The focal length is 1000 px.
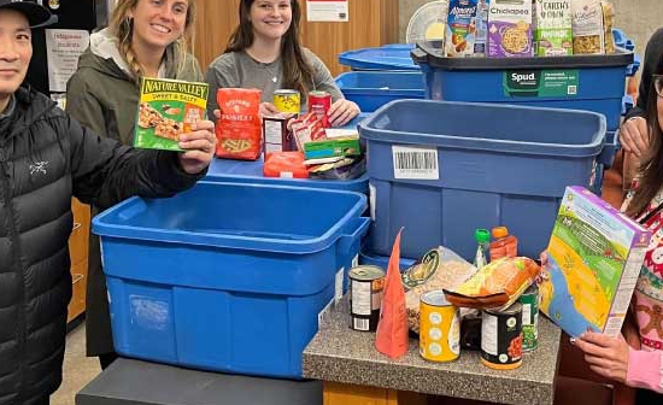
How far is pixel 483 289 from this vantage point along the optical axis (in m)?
1.83

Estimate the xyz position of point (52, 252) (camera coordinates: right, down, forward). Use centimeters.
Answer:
(-60, 11, 216)

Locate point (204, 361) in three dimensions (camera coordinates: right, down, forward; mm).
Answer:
(-269, 336, 2134)

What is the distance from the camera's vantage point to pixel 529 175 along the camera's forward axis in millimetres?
2219

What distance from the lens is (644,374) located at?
184 cm

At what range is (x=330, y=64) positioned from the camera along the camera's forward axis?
17.4ft

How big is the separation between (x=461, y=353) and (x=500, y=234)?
35 cm

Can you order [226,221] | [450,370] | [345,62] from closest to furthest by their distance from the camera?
[450,370] < [226,221] < [345,62]

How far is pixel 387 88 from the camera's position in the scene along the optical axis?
381cm

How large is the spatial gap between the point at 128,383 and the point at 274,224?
55cm

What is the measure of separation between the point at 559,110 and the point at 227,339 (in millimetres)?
1041

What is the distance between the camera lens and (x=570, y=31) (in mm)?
2697

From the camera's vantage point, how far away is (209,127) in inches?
86.6

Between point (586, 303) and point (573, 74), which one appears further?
point (573, 74)

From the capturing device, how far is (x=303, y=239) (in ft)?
7.18

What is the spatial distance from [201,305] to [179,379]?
0.54 ft

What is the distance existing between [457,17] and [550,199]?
2.26 feet

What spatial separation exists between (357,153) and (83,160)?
0.70 m

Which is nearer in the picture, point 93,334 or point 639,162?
point 639,162

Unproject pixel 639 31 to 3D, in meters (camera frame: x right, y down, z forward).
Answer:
(1.59, -0.88, 5.17)

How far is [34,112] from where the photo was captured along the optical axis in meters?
2.16

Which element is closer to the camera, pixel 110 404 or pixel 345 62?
pixel 110 404

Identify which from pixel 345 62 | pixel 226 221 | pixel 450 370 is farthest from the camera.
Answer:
pixel 345 62
